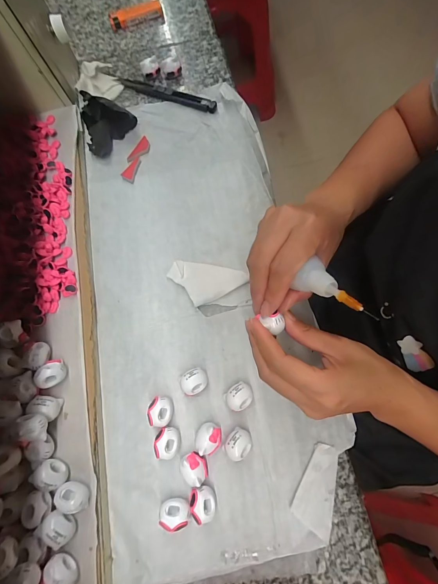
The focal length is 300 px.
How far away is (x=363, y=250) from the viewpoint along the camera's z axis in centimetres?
30.3

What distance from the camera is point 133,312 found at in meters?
0.318

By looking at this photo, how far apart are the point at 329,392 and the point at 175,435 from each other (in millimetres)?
149

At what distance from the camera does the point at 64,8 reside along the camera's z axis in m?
0.471

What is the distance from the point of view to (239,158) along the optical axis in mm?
360

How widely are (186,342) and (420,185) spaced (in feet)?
0.824

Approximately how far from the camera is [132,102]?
401 mm

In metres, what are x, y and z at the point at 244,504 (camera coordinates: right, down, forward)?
(0.024, 0.184, 0.261)

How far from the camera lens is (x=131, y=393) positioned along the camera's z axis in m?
0.297

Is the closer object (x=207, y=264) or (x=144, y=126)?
(x=207, y=264)

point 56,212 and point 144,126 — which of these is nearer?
point 56,212

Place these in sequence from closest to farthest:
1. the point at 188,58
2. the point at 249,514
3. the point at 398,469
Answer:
1. the point at 249,514
2. the point at 398,469
3. the point at 188,58

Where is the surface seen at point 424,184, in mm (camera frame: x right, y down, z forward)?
(167, -87, 228)

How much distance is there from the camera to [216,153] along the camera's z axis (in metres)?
0.364

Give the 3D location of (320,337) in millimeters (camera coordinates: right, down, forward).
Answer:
(77, 34, 220)

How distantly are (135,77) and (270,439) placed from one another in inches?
18.99

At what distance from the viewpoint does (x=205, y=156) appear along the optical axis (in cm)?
36.5

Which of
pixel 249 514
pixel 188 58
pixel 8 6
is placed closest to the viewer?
pixel 249 514

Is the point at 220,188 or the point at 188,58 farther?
the point at 188,58

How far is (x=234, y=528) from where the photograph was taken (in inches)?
10.10

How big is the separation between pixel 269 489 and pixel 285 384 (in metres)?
0.124

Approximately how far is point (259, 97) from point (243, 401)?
1419 millimetres

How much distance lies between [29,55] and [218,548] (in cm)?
51.0
